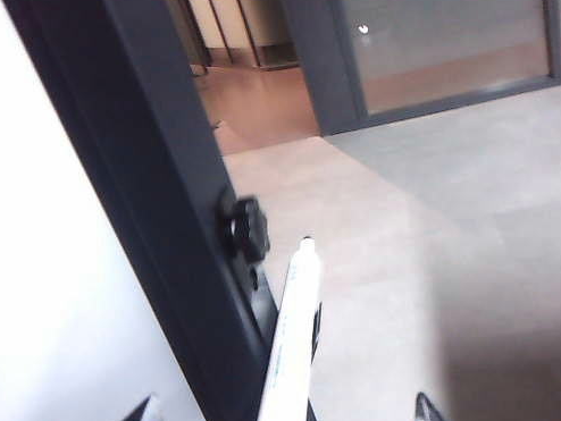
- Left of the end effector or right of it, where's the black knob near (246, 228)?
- Left
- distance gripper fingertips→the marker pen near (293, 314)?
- Approx. 109 mm
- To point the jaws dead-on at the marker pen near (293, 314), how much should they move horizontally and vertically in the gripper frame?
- Left: 11 mm and down: 64 mm
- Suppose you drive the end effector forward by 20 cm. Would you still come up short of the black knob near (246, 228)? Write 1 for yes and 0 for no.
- 0
